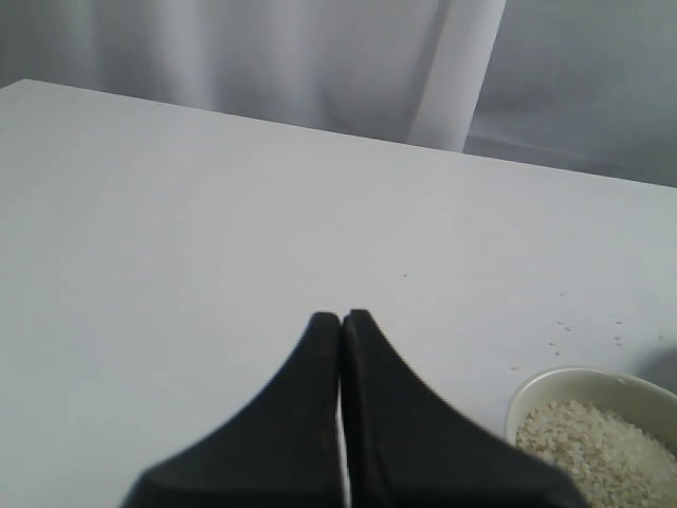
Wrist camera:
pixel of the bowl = x=549, y=378
